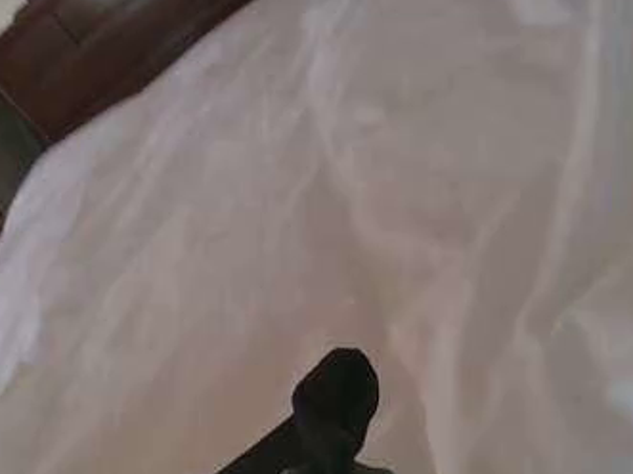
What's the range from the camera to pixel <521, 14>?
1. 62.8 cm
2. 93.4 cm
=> 1
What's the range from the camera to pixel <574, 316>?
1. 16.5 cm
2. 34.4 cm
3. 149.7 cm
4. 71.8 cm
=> 2
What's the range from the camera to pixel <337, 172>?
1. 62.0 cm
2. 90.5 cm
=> 1
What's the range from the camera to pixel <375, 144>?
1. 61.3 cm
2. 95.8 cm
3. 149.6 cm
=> 1
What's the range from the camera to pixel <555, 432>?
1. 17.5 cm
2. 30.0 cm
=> 2
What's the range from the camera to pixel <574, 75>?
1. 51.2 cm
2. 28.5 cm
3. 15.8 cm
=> 1
